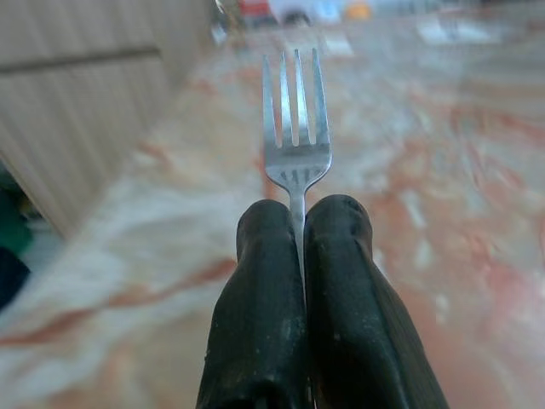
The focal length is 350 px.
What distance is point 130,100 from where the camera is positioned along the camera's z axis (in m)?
0.863

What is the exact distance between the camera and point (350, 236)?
79 mm

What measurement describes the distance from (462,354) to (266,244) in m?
0.126

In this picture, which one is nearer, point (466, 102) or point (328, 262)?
point (328, 262)

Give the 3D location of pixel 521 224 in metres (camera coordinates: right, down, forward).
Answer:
(0.149, 0.012, 0.209)

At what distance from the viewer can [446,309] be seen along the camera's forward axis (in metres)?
0.170

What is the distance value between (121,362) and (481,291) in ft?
0.600

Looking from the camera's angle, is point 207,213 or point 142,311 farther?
point 207,213

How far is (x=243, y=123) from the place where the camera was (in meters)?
0.373

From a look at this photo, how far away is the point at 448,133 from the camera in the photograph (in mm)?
307

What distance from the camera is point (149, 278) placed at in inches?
8.32

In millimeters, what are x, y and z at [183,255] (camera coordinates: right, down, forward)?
(-58, 32, 223)

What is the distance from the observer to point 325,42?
610mm

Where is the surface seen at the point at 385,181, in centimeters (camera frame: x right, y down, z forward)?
(8.3, -1.8, 26.0)

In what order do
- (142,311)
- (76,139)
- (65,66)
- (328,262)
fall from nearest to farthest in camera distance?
1. (328,262)
2. (142,311)
3. (65,66)
4. (76,139)

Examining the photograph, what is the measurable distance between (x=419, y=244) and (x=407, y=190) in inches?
2.15

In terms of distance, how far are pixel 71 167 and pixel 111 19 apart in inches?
17.74

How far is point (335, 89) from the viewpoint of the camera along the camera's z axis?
0.422 meters

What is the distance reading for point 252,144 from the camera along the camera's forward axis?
332 mm

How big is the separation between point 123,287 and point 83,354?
0.042m

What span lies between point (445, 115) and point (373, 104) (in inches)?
2.92

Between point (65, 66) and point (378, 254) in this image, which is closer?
point (378, 254)

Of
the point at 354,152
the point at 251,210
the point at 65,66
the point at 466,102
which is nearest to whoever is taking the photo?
the point at 251,210
